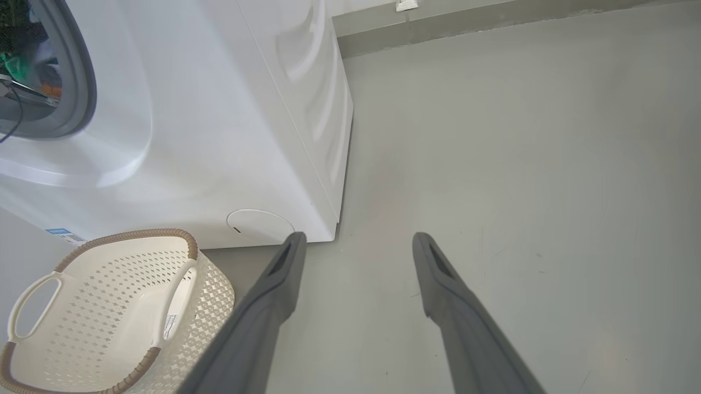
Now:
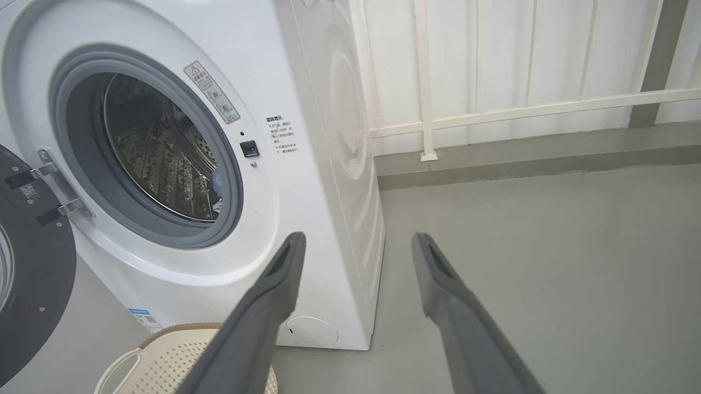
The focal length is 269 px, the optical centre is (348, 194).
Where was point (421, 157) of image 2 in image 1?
[397, 6]
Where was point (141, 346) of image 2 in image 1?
[58, 268]
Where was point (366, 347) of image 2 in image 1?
[330, 237]
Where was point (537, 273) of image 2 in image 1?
[536, 134]
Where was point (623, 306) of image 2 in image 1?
[638, 163]
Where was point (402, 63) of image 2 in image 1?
out of view
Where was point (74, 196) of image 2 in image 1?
out of view
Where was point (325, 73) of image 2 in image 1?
out of view
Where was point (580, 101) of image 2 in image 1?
out of view
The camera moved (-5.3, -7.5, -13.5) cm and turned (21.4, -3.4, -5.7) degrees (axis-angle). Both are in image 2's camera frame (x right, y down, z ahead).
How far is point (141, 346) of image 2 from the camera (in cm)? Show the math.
Same point in image 1: (58, 268)
Lens distortion: too large to triangulate
Depth by eye ~ 50.1 cm
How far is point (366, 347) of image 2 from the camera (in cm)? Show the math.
Same point in image 1: (330, 237)
Lens distortion: small
With the camera's turn undone = (330, 237) rotated by (-21.4, 3.4, 5.7) degrees = (334, 350)
Shift in x = 334 - 366 = -32 px
Pixels from centre = 334 - 348 = -14 px
Depth = (focal length * move right - pixels from centre * move ahead) / shift = (269 * (-5.3) - (-14) * (-13.5)) / (-32) = (-1425.7 - 189) / (-32) = -1614.7 / (-32) = 50.5 cm
